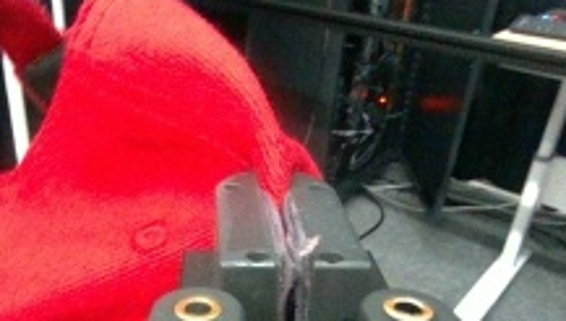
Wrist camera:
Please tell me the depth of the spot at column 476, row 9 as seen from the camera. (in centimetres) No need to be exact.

Close to 162 cm.

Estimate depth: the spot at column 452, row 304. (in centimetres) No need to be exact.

Close to 165 cm.

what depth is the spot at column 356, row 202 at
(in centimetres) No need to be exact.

I'd say 213 cm.

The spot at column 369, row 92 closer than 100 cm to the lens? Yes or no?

no

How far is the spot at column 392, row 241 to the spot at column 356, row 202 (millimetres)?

My estimate is 262 mm.

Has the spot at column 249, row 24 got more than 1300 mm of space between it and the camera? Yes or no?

yes

